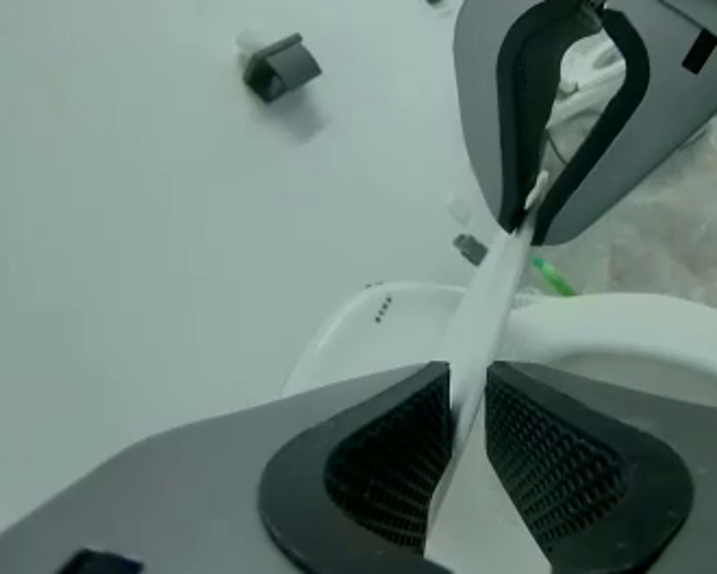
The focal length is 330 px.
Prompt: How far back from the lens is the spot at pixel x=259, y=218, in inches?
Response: Approx. 31.3 in

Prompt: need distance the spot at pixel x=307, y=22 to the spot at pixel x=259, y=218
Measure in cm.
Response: Approx. 69.7 cm

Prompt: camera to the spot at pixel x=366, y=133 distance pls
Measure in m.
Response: Approx. 0.967 m

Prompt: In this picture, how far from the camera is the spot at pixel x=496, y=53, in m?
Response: Approx. 0.086 m

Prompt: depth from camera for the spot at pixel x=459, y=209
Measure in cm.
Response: Approx. 112.3 cm

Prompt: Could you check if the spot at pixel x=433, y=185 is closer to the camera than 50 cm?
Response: No

